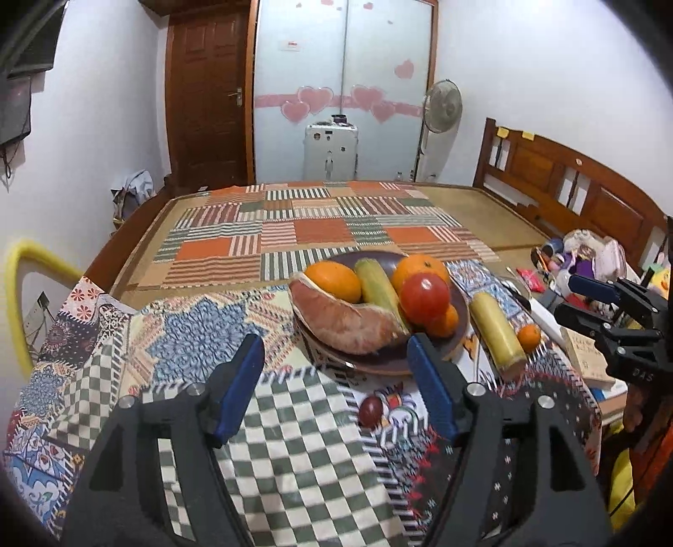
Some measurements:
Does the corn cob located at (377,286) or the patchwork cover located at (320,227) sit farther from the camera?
The patchwork cover
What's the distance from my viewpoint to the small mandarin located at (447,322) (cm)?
~23.0 centimetres
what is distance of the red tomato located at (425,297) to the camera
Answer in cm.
~20.9 centimetres
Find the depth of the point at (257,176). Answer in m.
~1.967 metres
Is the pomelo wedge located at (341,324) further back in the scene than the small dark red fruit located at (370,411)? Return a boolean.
True
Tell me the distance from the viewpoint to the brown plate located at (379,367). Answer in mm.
~210 millimetres
